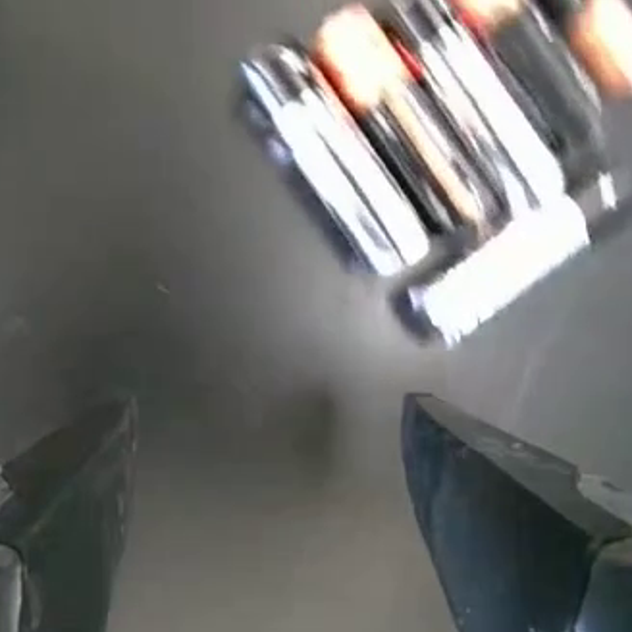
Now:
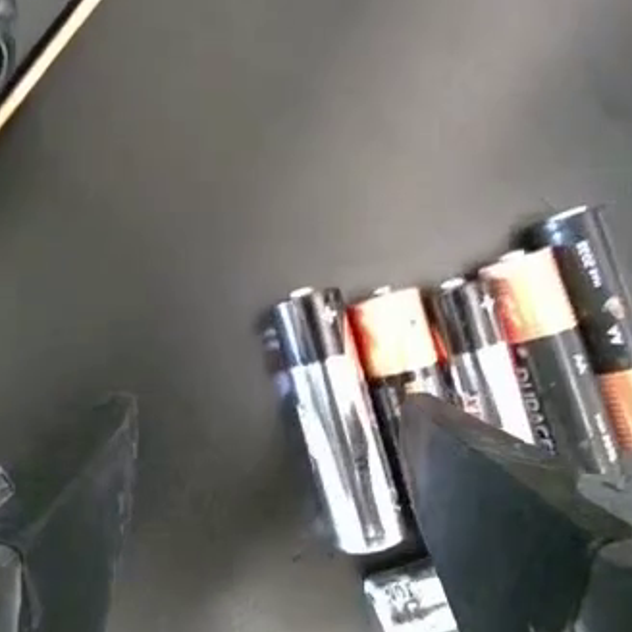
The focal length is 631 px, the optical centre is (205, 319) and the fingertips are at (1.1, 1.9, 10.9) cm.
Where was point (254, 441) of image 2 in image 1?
[283, 240]
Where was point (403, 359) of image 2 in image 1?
[379, 82]
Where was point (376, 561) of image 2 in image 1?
[411, 277]
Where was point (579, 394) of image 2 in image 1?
[557, 64]
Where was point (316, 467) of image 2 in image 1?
[336, 215]
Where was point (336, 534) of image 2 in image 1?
[370, 266]
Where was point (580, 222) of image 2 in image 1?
out of view
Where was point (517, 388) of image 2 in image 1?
[494, 73]
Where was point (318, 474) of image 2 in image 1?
[342, 222]
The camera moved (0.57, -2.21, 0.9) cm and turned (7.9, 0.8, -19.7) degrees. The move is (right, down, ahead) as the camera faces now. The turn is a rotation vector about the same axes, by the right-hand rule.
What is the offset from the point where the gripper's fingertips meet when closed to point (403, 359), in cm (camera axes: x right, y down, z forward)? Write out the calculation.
Match in image 1: (379, 82)
Lens distortion: small
With the camera's turn undone = (379, 82) rotated by (-7.9, -0.8, 19.7) degrees = (417, 243)
Shift in y = 243 - 359 = -116 px
Pixels from centre = 243 - 319 = -76 px
Depth = (focal length * move down - pixels from centre * move ahead) / shift = (631 * (-2.21) - (-76) * 0.9) / (-116) = (-1394.51 - (-68.4)) / (-116) = -1326.11 / (-116) = 11.4 cm
Right of the camera = (x - centre x) * depth / focal length = (403 - 205) * 11.4 / 631 = 3.6 cm
Down from the camera = (y - centre y) * depth / focal length = (359 - 319) * 11.4 / 631 = 0.7 cm
Offset = (right, down, depth) - fingertips = (3.6, 0.7, 11.4) - (1.1, 1.9, 10.9) = (2.5, -1.2, 0.5) cm
If I closed now, would that point be between the fingertips? maybe
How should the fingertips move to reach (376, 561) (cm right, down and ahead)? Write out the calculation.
Match in image 1: (411, 277)
Lens distortion: small
With the camera's turn undone = (411, 277) rotated by (-7.9, -0.8, 19.7) degrees = (390, 433)
Shift in y = 433 - 561 = -128 px
Pixels from centre = 433 - 319 = 114 px
Depth = (focal length * move down - pixels from centre * move ahead) / shift = (631 * (-2.21) - 114 * 0.9) / (-128) = (-1394.51 - 102.6) / (-128) = -1497.11 / (-128) = 11.7 cm
Right of the camera = (x - centre x) * depth / focal length = (376 - 205) * 11.7 / 631 = 3.2 cm
Down from the camera = (y - centre y) * depth / focal length = (561 - 319) * 11.7 / 631 = 4.5 cm
Offset = (right, down, depth) - fingertips = (3.2, 4.5, 11.7) - (1.1, 1.9, 10.9) = (2.1, 2.6, 0.8) cm
If I closed now, would that point be between the fingertips? no
